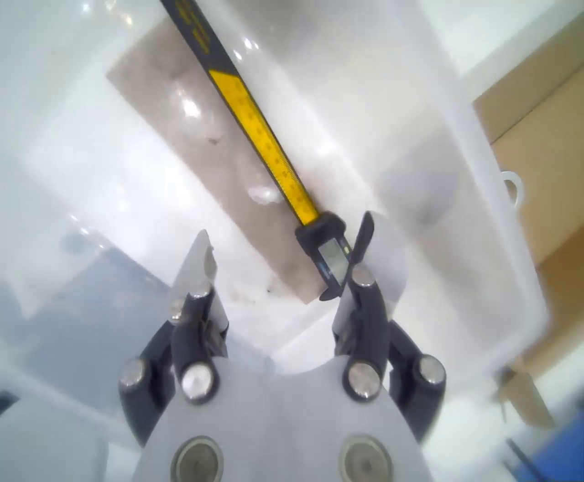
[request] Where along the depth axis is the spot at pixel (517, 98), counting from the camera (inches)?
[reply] 6 inches.
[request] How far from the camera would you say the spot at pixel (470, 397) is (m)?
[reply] Close to 0.30 meters.
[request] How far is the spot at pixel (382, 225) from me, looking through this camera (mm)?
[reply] It's roughly 98 millimeters from the lens.
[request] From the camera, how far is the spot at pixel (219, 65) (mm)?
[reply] The spot at pixel (219, 65) sits about 120 millimeters away.
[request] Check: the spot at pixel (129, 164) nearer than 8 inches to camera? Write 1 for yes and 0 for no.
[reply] 1
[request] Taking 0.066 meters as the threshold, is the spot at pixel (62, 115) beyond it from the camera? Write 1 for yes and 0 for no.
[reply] 1
